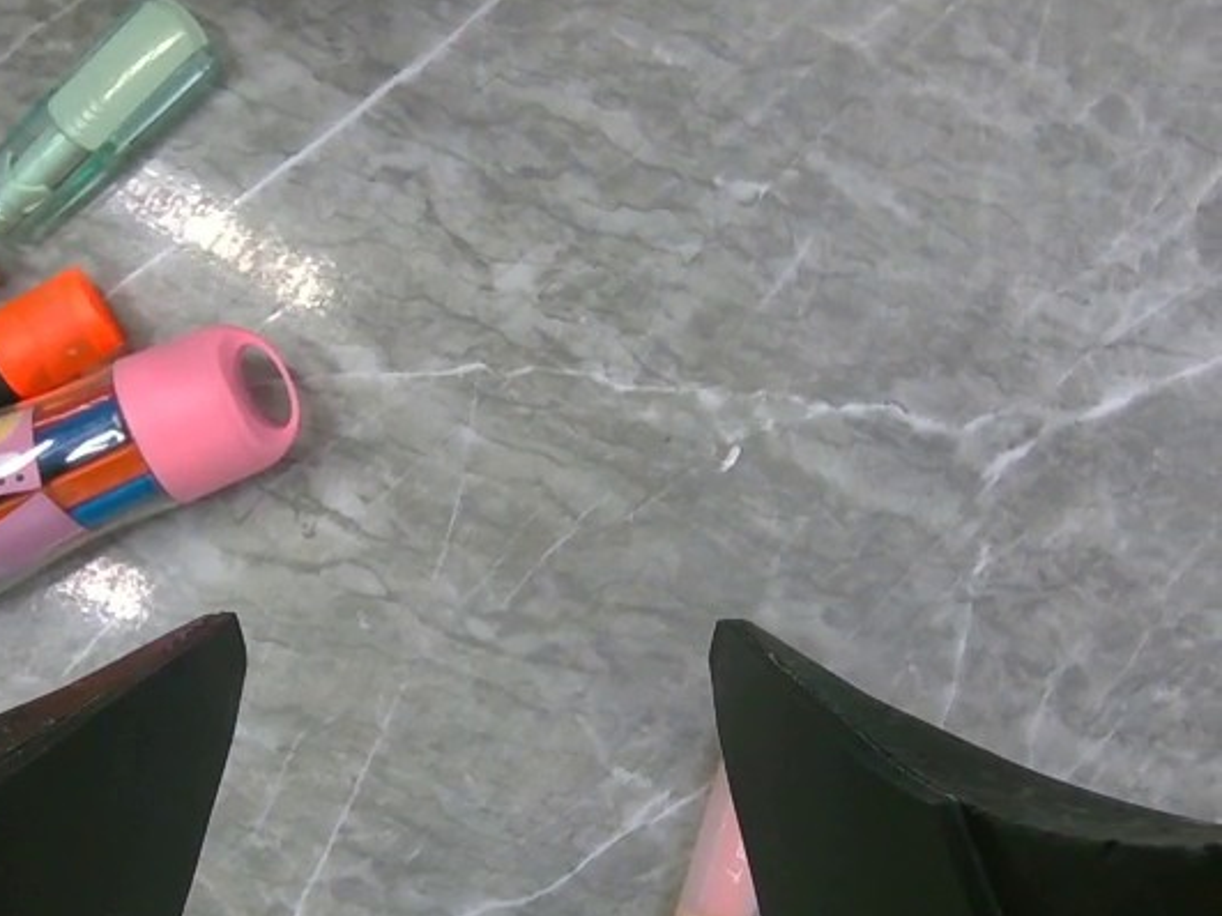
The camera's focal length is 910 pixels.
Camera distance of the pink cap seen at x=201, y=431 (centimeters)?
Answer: 23.6 cm
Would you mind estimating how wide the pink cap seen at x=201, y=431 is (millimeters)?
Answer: 48 mm
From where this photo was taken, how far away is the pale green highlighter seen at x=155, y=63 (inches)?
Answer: 10.1 in
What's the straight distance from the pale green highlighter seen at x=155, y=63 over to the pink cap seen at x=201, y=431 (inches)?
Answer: 4.4 in
